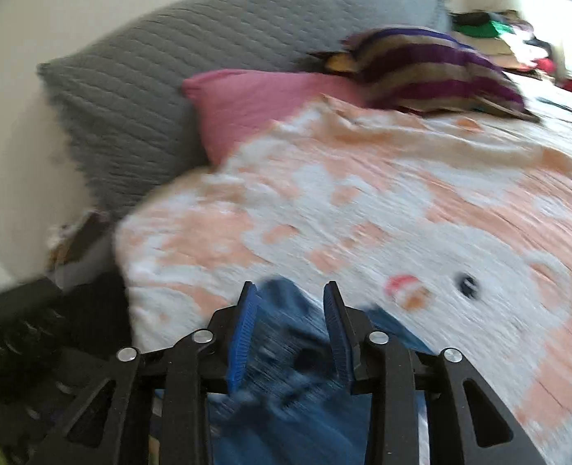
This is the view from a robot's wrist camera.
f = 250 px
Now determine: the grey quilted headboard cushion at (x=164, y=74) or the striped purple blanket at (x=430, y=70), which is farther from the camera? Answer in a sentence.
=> Ranking the grey quilted headboard cushion at (x=164, y=74) and the striped purple blanket at (x=430, y=70) by depth, the farther comes out as the grey quilted headboard cushion.
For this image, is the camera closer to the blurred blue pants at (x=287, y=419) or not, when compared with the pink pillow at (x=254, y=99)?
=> Yes.
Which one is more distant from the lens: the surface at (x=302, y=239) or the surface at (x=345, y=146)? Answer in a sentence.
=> From the camera's viewpoint, the farther of the surface at (x=302, y=239) and the surface at (x=345, y=146) is the surface at (x=345, y=146).
